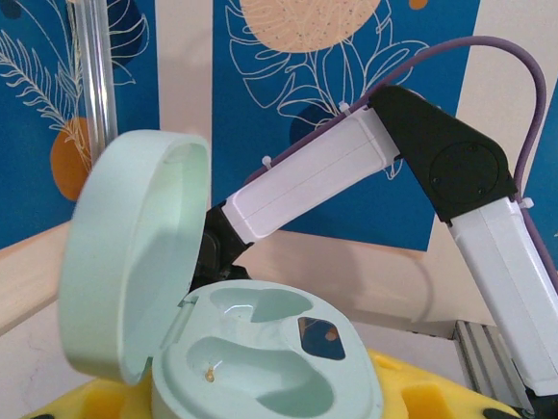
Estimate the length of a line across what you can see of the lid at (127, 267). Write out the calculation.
Actual size ≈ 4.1 cm
Opposite edges: (105, 377), (156, 131)
Size in pixels = √((156 − 105)² + (377 − 131)²) = 251 px
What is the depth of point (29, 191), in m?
0.636
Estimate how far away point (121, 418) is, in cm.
6.2
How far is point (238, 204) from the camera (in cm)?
38.7
